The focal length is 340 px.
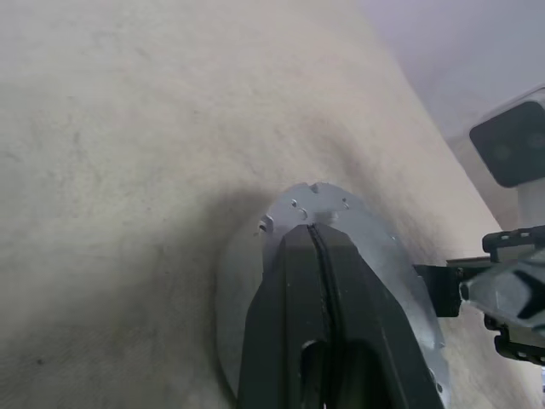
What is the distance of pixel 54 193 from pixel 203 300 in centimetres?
6.0

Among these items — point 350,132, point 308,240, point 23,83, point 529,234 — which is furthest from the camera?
point 350,132

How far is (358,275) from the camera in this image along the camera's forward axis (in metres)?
0.069

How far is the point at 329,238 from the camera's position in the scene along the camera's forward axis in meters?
0.081

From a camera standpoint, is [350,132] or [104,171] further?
[350,132]

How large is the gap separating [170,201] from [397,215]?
19.7cm

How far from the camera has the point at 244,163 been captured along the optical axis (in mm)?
174

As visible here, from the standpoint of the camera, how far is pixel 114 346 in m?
0.095

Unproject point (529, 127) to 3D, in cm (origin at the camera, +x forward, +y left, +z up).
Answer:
(15.4, -11.8, 3.6)

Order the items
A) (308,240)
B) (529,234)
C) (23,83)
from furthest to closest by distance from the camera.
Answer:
1. (529,234)
2. (23,83)
3. (308,240)

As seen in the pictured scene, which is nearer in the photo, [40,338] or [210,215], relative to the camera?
[40,338]

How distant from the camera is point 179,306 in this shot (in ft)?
0.371

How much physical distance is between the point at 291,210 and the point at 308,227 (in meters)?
0.021

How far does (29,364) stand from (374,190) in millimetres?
235

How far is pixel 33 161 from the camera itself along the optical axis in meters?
0.107

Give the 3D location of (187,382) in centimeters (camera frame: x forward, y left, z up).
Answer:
(10.2, 2.6, -5.4)

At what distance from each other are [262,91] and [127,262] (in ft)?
0.519

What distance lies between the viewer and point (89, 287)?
0.324ft

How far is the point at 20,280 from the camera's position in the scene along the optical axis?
0.291 feet

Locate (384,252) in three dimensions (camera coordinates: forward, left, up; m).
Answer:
(0.135, -0.045, -0.019)

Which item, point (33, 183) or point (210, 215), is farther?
point (210, 215)

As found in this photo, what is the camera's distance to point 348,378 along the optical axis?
6.0cm

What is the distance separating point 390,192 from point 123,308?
9.27 inches
